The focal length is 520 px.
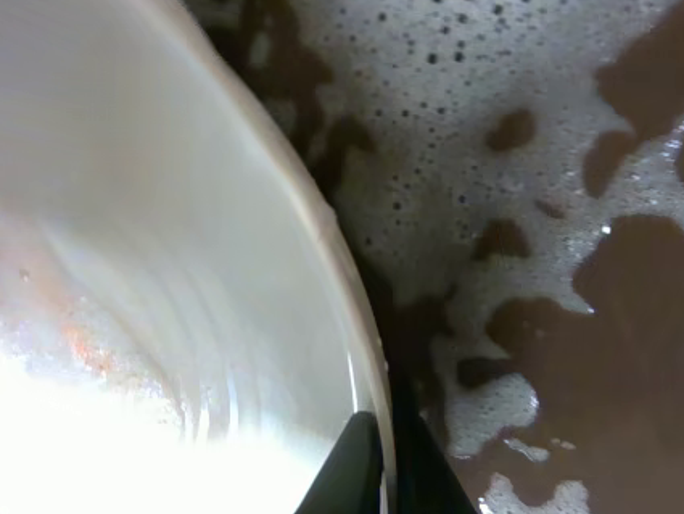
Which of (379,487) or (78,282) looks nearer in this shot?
(379,487)

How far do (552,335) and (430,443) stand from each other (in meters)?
0.025

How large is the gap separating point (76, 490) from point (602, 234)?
0.412 feet

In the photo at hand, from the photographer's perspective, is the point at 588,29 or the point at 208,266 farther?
the point at 208,266

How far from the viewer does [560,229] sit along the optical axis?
2.90 inches

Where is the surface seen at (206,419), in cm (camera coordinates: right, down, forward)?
(-2.7, 3.3, 10.8)

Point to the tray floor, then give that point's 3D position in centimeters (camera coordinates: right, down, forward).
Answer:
(522, 266), at (2.8, 0.1, 7.8)

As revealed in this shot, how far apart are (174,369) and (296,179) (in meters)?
0.050

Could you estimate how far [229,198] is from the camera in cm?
8.9

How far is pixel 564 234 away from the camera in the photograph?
74 mm

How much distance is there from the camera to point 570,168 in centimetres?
7.0

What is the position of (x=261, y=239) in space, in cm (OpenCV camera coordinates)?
(-1.3, -0.3, 8.9)

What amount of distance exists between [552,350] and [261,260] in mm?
50

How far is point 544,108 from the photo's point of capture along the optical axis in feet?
0.226

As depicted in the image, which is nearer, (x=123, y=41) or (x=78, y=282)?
(x=123, y=41)

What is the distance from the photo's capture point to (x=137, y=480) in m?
0.119

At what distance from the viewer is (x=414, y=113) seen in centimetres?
7.6

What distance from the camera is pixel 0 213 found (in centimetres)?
11.3
